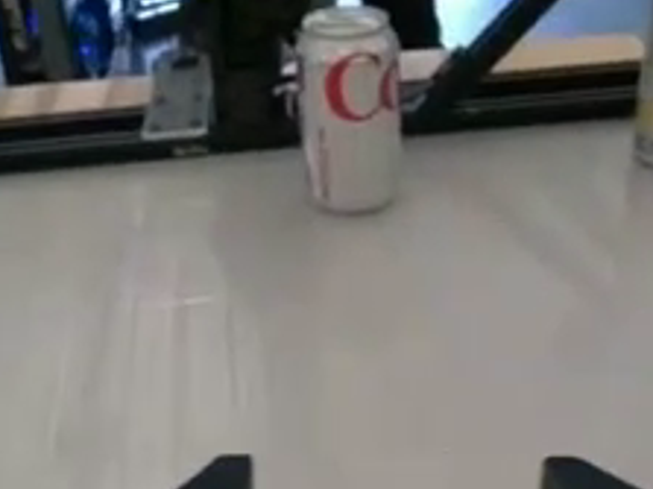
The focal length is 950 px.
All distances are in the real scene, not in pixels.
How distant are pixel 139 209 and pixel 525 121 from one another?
32.1cm

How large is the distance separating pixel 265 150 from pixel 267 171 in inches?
1.18

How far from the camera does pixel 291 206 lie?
2.265 ft

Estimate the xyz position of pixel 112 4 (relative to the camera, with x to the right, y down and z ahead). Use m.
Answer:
(-0.696, -0.773, 3.150)

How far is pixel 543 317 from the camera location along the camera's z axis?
1.818 ft

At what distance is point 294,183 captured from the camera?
2.374ft

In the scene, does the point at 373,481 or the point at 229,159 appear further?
the point at 229,159

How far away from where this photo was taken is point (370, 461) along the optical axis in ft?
1.499

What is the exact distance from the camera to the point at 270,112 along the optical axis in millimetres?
748

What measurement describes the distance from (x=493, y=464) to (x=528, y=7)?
418 millimetres

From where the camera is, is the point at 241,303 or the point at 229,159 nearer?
the point at 241,303

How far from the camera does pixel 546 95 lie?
807 mm

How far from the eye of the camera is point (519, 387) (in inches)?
19.62

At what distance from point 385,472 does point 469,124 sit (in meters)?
0.406

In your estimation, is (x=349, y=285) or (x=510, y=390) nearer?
(x=510, y=390)

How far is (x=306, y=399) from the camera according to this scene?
0.501 metres

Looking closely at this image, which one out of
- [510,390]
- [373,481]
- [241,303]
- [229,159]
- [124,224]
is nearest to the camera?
[373,481]

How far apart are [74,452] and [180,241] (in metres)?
0.214

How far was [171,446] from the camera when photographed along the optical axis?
1.557 ft

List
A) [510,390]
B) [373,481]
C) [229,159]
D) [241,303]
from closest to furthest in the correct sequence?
[373,481]
[510,390]
[241,303]
[229,159]

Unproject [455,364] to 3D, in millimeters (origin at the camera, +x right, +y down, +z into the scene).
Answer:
(70, 67, 520)

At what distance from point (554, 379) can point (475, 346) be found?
0.162 ft

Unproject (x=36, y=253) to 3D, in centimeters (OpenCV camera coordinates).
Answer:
(-20.1, 0.7, 65.7)
